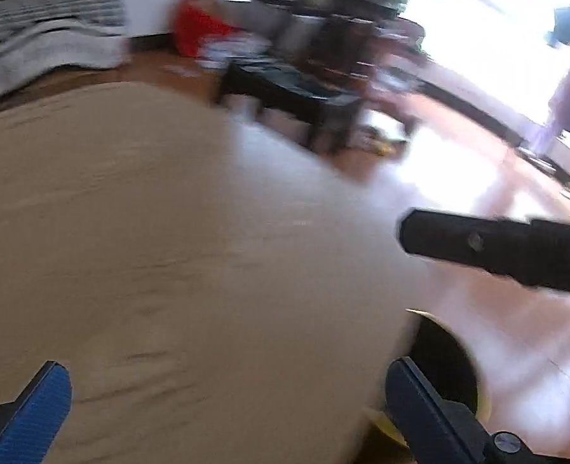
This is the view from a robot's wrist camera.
<question>Find the distance between point column 108, row 202 and the camera. [centimetres] Just the number.</question>
<answer>32.0</answer>
<question>What's the distance from my viewpoint to point column 312, row 119 in centimetres? Just the number.</question>
<answer>116.9</answer>
<question>What is the depth value of point column 424, row 307 in centimetres? Just the number.</question>
<answer>101.6</answer>
<question>Point column 131, row 337 — depth in centimetres? Just the number.</question>
<answer>23.2</answer>
<question>point column 485, row 62 further than 130cm from cam</question>
<answer>Yes</answer>
<question>What distance separates point column 351, row 186 from the camera in centimetres? Just the number.</question>
<answer>45.9</answer>
